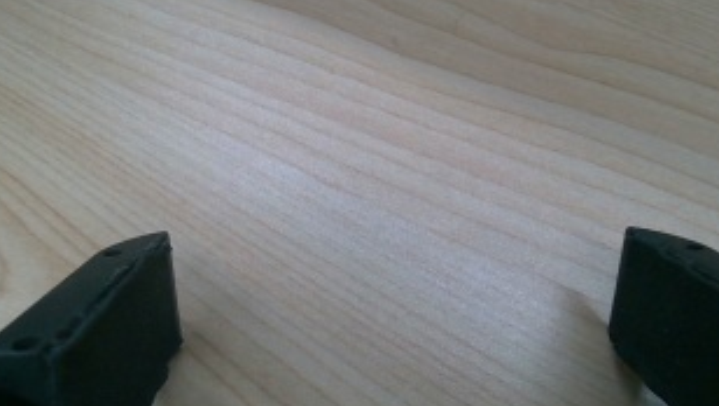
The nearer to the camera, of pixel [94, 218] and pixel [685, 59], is pixel [94, 218].
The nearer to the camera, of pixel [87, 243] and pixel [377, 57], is pixel [87, 243].
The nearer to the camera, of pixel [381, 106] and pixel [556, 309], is pixel [556, 309].
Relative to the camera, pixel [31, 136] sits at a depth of 12 centimetres.
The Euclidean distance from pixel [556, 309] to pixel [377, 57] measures 8 centimetres.
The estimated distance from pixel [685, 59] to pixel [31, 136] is 17 centimetres.
